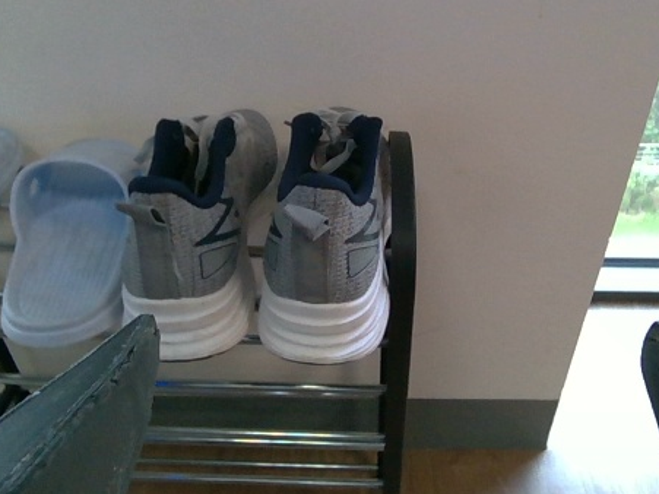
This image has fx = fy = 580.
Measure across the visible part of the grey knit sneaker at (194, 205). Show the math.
Physical size ≈ 17.5 cm
Edges: (170, 358), (208, 117)
Size in pixels = sqrt((208 - 170)^2 + (358 - 117)^2) = 244 px
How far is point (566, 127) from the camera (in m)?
0.552
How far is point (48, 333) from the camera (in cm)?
37.1
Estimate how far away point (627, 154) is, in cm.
56.5
